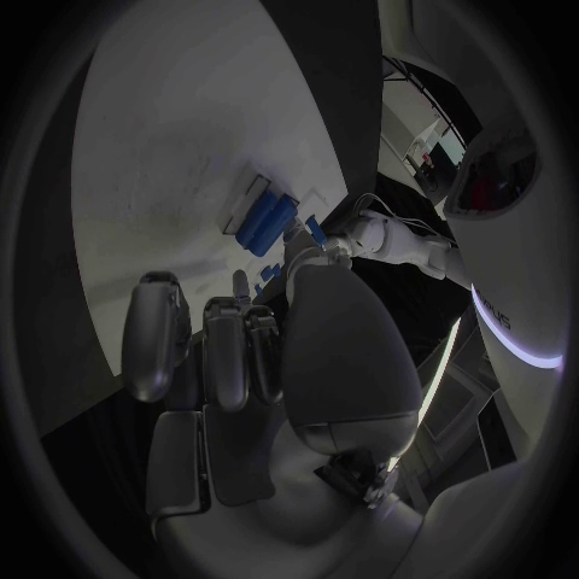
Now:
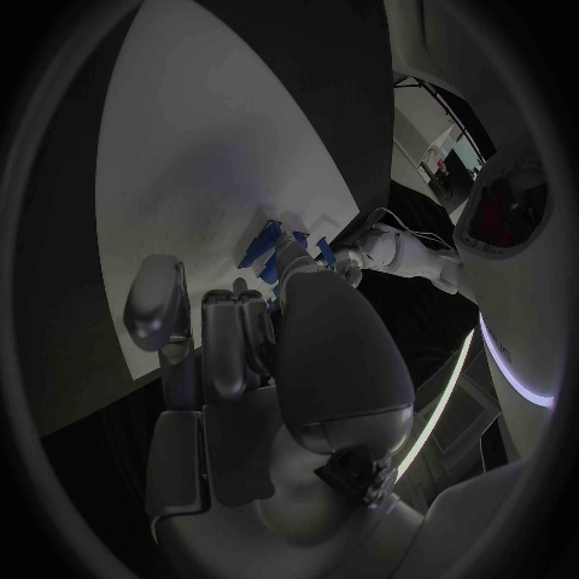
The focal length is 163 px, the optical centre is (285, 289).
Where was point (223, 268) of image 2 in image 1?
[207, 232]
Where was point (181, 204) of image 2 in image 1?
[164, 141]
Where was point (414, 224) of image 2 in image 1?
[401, 213]
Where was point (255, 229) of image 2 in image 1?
[242, 190]
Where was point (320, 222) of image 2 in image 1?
[309, 195]
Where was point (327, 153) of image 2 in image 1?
[319, 114]
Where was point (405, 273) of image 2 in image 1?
[394, 259]
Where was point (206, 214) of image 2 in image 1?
[191, 159]
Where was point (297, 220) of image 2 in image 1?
[287, 185]
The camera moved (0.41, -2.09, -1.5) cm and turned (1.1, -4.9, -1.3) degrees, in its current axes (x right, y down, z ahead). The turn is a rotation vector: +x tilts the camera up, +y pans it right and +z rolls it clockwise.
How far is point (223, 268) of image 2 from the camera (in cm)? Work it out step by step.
Same point in image 1: (207, 232)
Lens distortion: too large to triangulate
Depth ≈ 15.4 cm
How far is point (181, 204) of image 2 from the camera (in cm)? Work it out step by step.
Same point in image 1: (164, 141)
Lens distortion: too large to triangulate
Depth ≈ 7.6 cm
